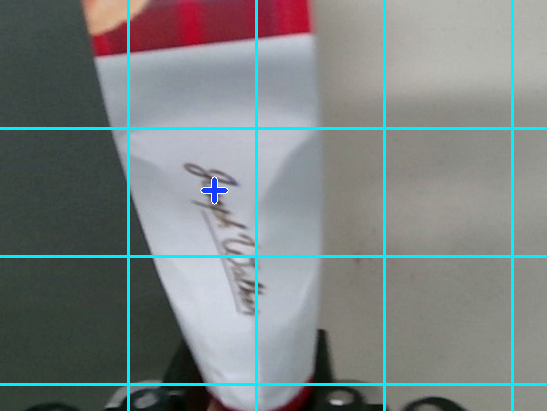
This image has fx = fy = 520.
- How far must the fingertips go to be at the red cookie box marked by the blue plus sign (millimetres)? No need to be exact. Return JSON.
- {"value_mm": 82}
